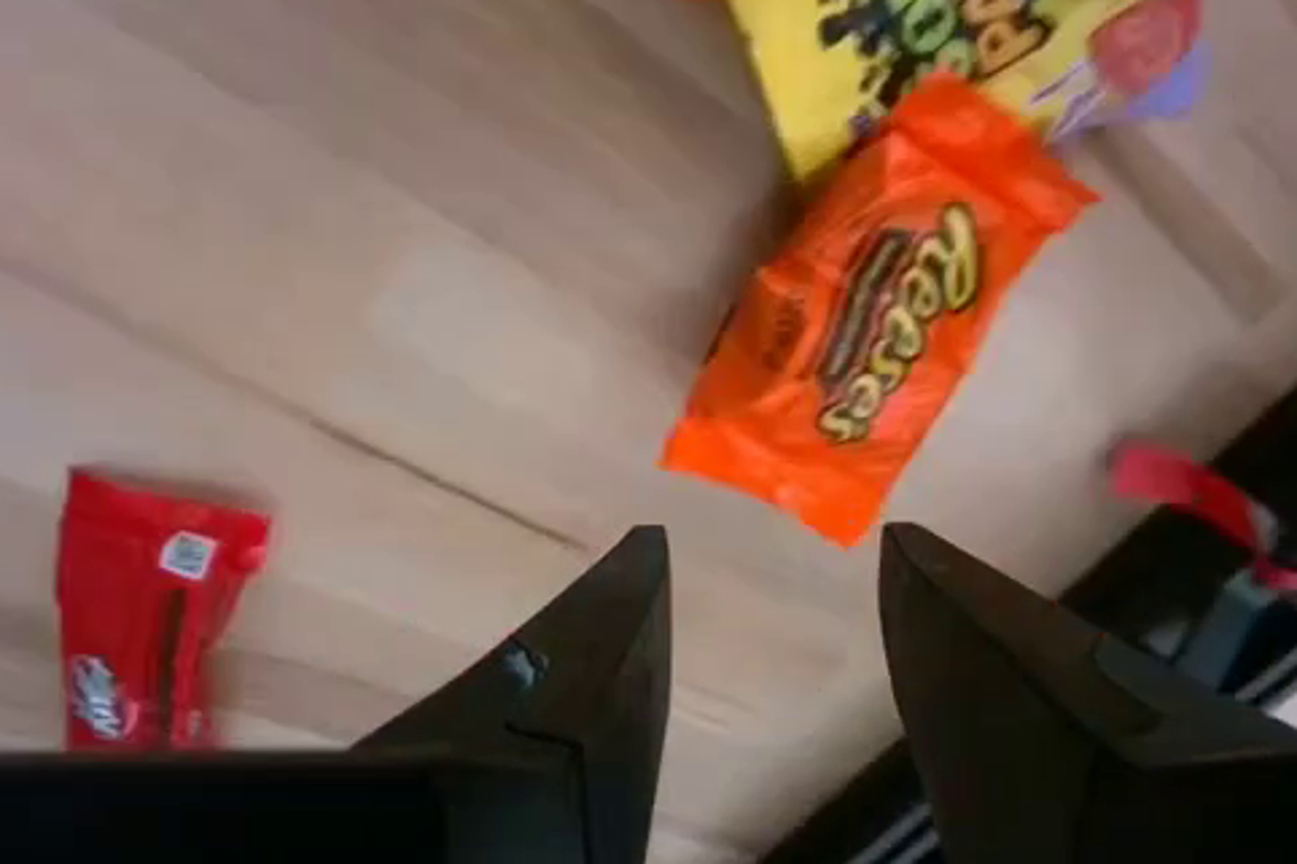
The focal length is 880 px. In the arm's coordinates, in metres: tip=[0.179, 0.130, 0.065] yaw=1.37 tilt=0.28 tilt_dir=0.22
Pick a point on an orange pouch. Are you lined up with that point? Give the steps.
Orange pouch: pixel (854, 332)
Where the gripper would land: (729, 319)
Offset right in the image ≈ 0.023 m
Offset up in the image ≈ -0.001 m
Image right, in the arm's axes = (cos(yaw), sin(yaw)) = (cos(1.37), sin(1.37)) = (0.199, 0.980)
Image up, in the arm's axes = (-sin(yaw), cos(yaw)) = (-0.980, 0.199)
Move = offset right × image right + offset up × image up = 0.023 × (0.199, 0.980) + (-0.001) × (-0.980, 0.199) = (0.006, 0.022) m
New position = tip + move = (0.179, 0.130) + (0.006, 0.022) = (0.185, 0.152) m
Distance to move = √(0.006² + 0.022²) = 0.023 m
Lined up (within 0.02 m)? 0.023 ≥ 0.02, so no
